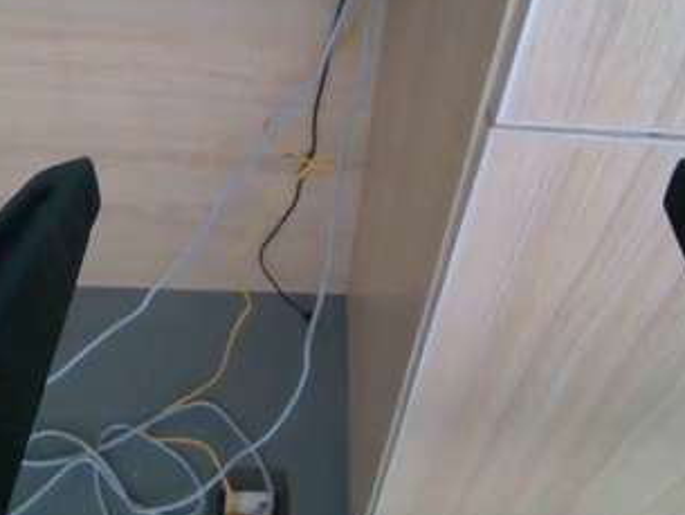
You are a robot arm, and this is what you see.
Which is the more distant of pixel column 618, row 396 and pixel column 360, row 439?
pixel column 360, row 439
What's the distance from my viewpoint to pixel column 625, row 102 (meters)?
around 0.425 m
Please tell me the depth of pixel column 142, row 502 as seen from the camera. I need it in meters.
around 1.158 m
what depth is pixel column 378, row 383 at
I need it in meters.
around 0.879 m
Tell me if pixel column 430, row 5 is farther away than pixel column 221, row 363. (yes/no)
no
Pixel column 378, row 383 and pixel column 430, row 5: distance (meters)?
around 0.440 m
